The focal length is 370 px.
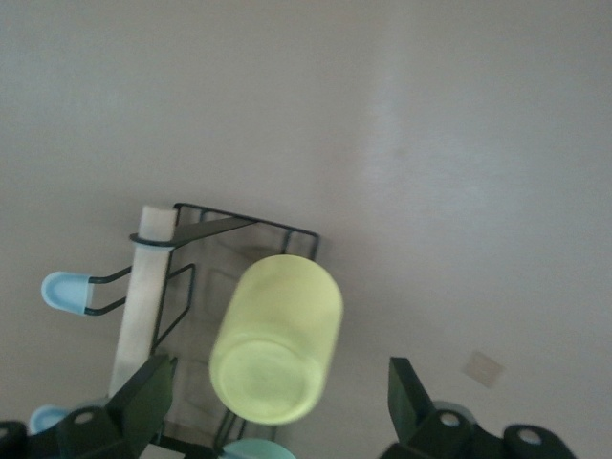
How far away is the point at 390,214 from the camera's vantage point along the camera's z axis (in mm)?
316

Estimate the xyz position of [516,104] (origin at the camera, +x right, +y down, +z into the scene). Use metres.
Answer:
(0.171, -0.103, 0.300)

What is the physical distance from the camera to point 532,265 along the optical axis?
0.309 m

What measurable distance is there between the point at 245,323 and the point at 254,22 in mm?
258

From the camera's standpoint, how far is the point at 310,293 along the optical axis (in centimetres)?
22.1

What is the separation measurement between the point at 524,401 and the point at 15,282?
48.0cm

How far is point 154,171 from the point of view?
0.331m

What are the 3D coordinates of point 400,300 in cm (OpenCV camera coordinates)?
(8.0, 6.0, 32.1)

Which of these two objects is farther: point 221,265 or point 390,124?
point 221,265

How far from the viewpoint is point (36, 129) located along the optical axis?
33.8 centimetres

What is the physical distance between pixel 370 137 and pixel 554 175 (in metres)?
0.154

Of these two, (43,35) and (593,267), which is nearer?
(593,267)

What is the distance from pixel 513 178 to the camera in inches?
12.00

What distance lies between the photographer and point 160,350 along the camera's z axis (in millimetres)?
345

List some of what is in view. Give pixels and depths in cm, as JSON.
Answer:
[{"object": "yellow cup", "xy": [276, 338], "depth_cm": 17.9}]

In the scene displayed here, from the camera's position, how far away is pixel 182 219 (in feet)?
1.086
